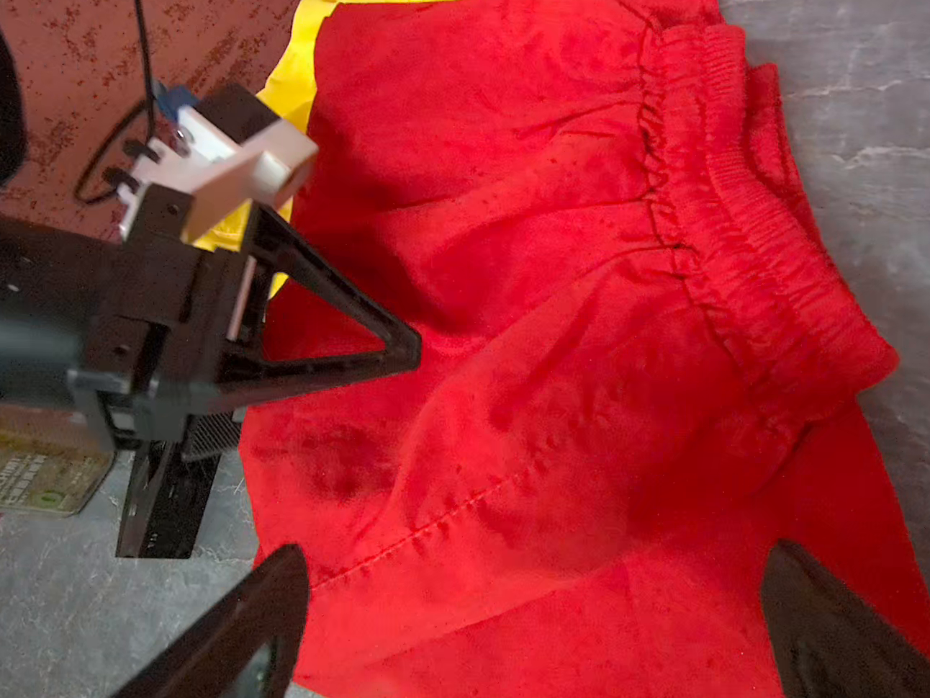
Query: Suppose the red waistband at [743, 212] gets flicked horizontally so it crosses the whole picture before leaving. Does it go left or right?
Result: Left.
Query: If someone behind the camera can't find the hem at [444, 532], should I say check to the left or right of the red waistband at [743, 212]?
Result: Left.
